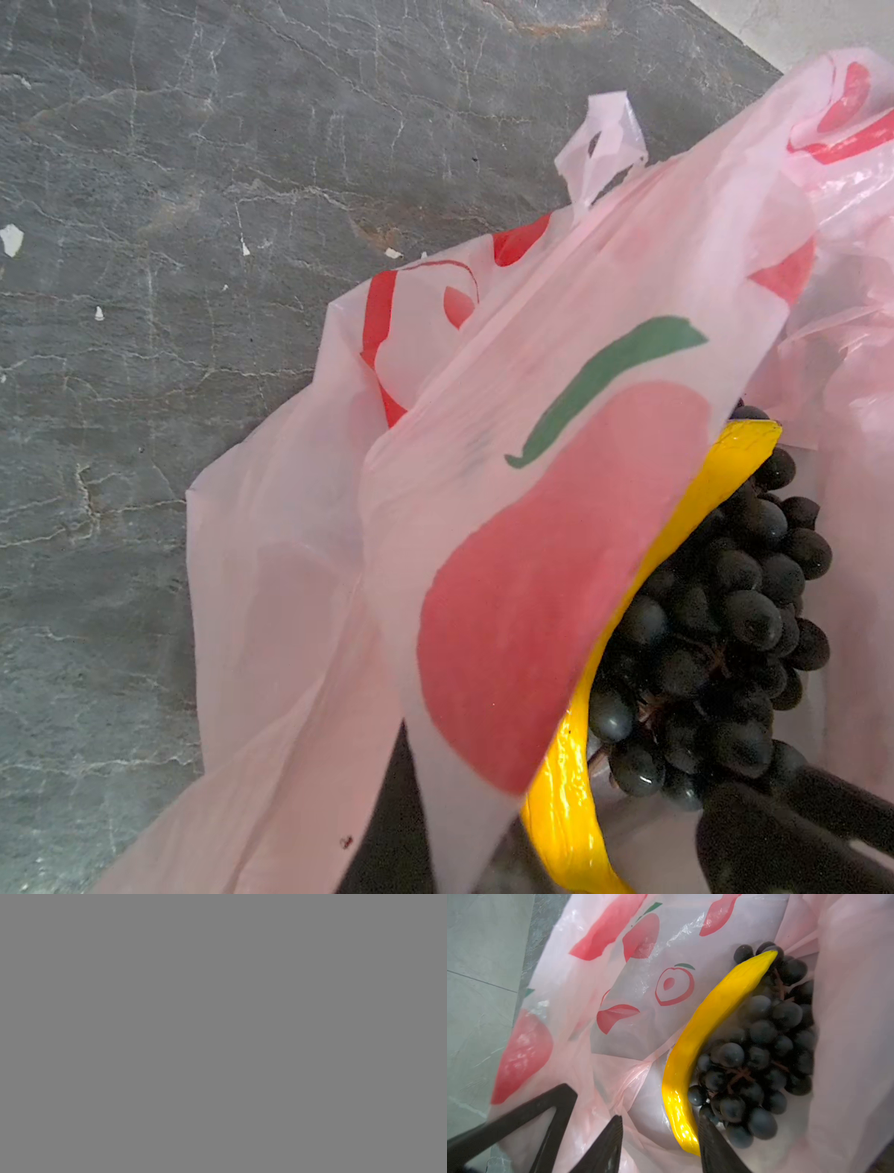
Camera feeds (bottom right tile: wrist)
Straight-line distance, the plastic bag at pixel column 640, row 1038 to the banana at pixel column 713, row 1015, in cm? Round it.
around 10 cm

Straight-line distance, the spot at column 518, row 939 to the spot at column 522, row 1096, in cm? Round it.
around 48 cm

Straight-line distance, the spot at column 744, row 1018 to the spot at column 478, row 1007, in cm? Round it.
around 51 cm

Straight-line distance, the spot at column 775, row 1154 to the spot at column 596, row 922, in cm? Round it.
around 23 cm

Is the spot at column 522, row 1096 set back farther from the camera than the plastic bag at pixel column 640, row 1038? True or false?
false

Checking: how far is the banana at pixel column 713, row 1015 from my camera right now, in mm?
around 143 mm

